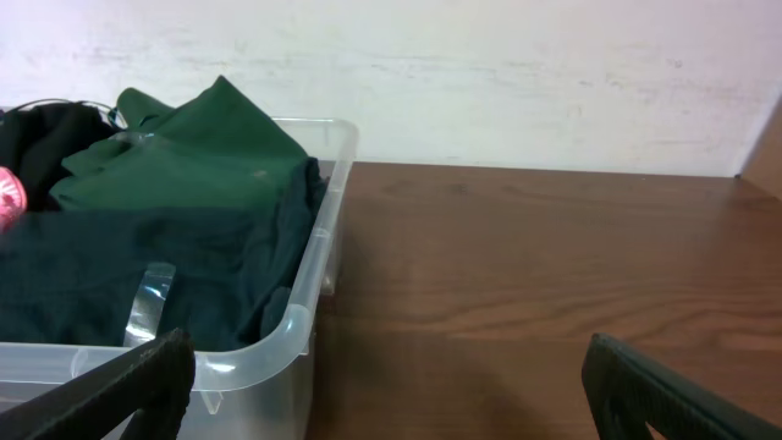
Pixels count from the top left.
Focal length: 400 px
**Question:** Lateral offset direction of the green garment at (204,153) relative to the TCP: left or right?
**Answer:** left

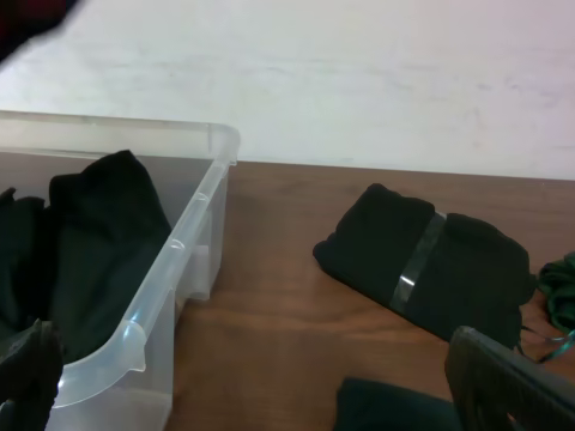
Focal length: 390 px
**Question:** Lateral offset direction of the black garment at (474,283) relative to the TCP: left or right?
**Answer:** right

